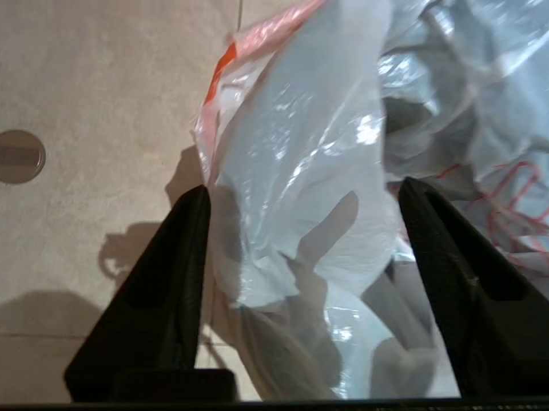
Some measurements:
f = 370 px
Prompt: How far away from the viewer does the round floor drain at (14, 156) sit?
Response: 396 millimeters

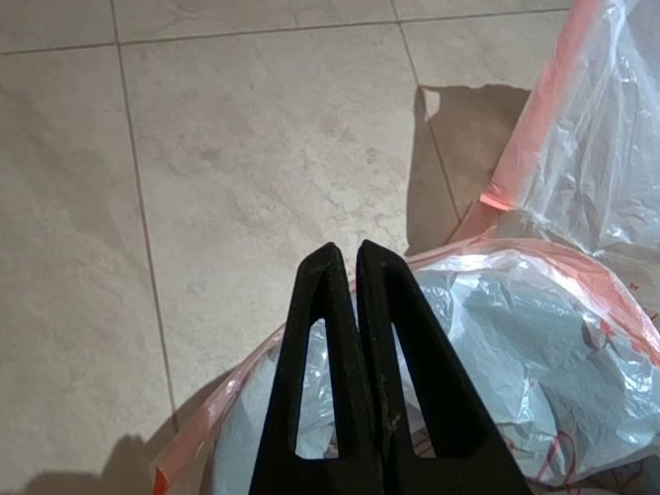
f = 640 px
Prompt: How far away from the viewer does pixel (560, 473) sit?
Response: 332 millimeters

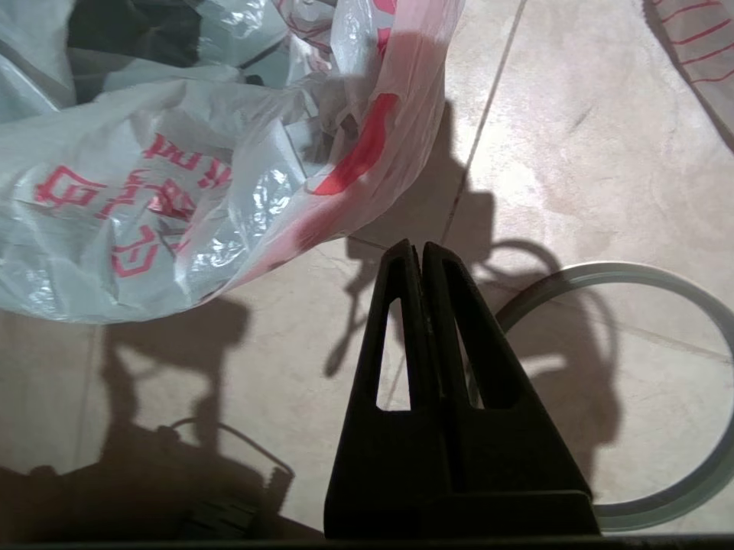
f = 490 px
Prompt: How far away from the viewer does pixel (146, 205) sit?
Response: 188 millimeters

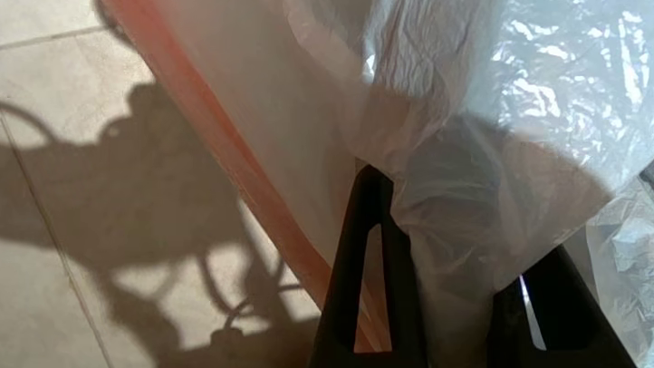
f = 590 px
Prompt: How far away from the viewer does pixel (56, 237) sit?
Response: 462 millimeters

